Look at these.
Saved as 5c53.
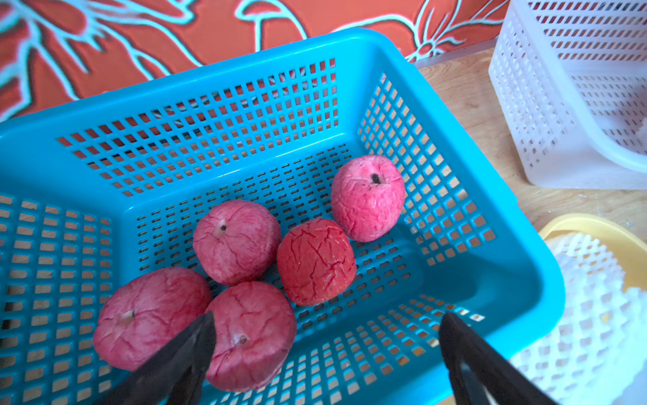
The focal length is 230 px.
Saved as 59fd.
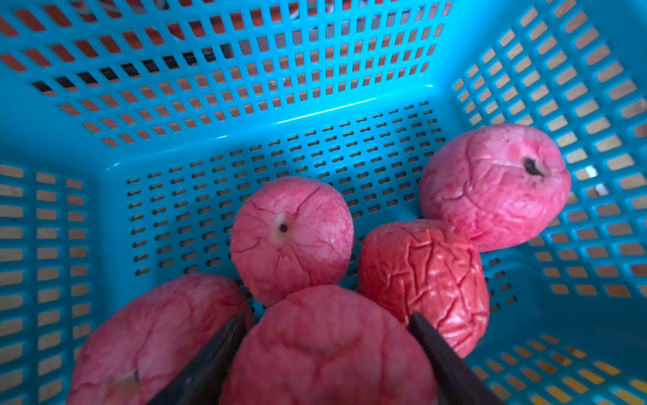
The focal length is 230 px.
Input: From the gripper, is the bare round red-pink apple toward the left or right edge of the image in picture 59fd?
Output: right
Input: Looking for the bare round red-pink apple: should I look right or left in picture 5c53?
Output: left
